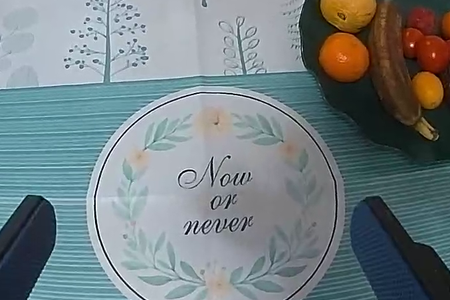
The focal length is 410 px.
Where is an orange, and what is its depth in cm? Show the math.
Position in the image: (342, 53)
Endpoints: (325, 39), (362, 76)
Span in pixels = √((362 − 325)² + (76 − 39)²) = 52 px
True span ≈ 4.6 cm
Distance from the camera = focal length × true span / span in pixels = 410 × 4.6 / 52 = 36.3 cm
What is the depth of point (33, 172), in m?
0.325
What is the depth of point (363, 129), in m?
0.312
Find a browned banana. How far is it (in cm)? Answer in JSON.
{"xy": [391, 77], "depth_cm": 32.1}
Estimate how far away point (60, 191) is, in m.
0.316
